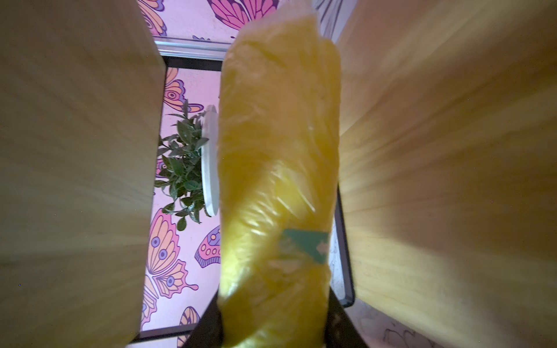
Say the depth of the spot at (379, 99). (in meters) Estimated at 0.122 m.
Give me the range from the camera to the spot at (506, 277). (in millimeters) The depth is 65 mm.
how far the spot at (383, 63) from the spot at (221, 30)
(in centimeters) ~46.8 cm
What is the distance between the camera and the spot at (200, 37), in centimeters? Estimated at 48.5 cm.
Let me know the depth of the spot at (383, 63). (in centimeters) I'd say 11.9 cm.
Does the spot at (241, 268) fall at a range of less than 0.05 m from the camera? No
